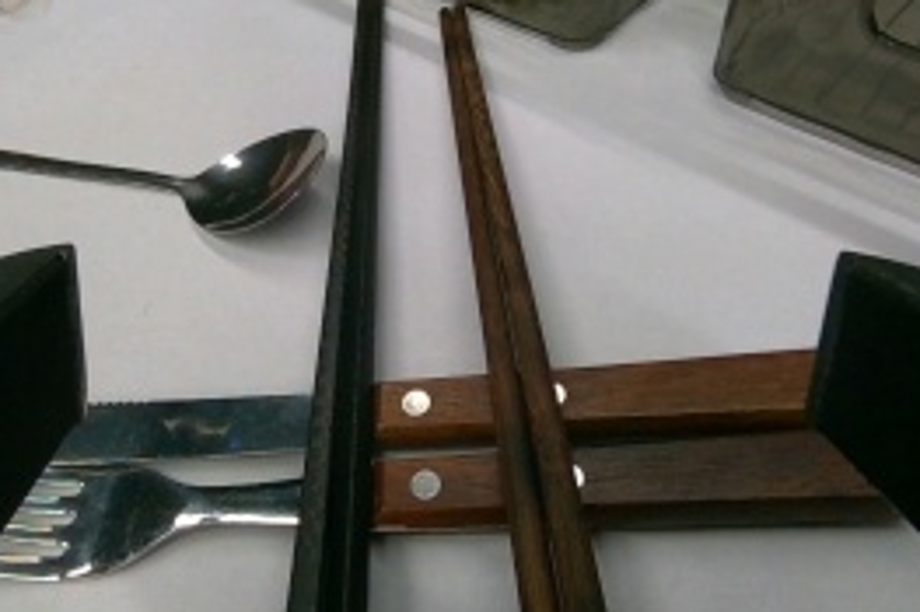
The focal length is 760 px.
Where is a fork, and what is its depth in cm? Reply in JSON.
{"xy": [96, 519], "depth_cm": 15.4}
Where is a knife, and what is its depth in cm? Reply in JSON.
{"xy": [739, 393], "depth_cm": 14.6}
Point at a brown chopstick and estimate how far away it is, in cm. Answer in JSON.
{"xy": [561, 589], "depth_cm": 12.4}
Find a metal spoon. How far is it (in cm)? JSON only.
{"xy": [239, 190], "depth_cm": 20.8}
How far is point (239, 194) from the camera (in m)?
0.207
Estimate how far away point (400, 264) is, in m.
0.196
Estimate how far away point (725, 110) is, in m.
0.216
